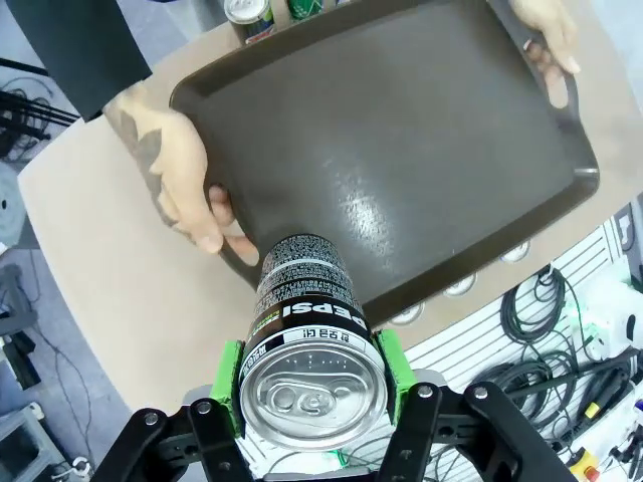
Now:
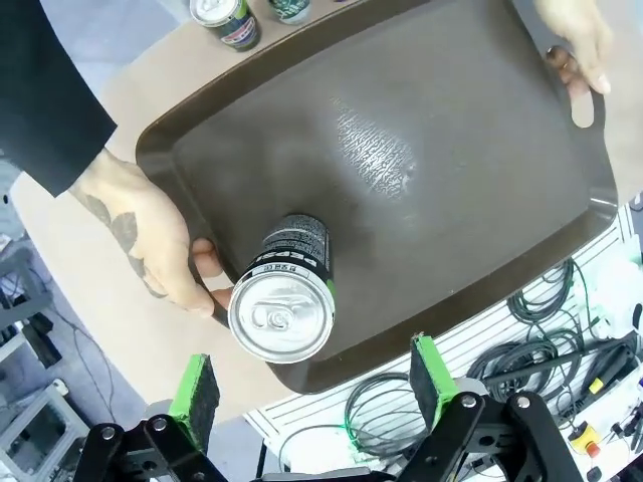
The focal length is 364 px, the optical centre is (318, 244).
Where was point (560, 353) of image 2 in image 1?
[554, 376]
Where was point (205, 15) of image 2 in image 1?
[237, 13]
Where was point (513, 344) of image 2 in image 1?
[508, 365]
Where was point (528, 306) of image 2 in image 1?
[522, 326]
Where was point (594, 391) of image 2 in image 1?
[590, 415]
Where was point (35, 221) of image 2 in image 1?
[39, 207]
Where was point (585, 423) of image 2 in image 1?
[582, 448]
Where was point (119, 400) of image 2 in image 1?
[95, 432]
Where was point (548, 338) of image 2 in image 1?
[542, 359]
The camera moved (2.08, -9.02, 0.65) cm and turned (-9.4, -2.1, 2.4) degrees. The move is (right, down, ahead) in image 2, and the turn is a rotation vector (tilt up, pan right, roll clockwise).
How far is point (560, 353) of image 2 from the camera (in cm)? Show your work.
In image 1: (554, 376)
Lens distortion: too large to triangulate
Depth by eye ≈ 72.1 cm
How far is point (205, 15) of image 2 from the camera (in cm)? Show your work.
In image 1: (237, 13)
Lens distortion: too large to triangulate
Depth by eye ≈ 31.3 cm
